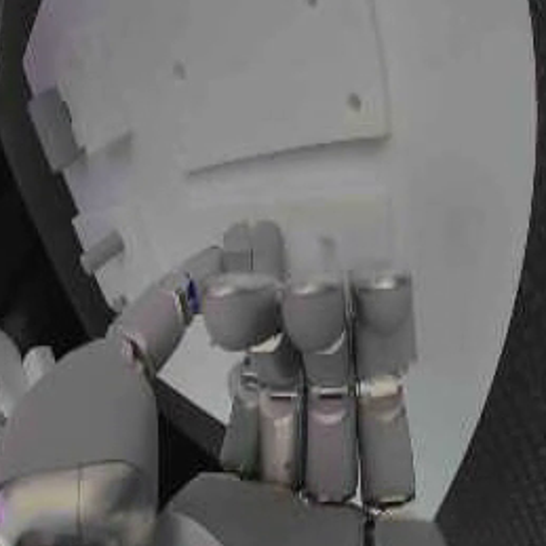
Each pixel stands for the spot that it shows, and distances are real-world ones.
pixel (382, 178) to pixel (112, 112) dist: 152 mm
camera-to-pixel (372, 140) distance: 98 mm
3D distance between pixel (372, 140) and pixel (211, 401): 259 mm
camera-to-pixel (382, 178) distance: 102 mm
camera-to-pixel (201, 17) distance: 100 mm
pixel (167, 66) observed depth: 120 mm
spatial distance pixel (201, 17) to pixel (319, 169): 70 mm
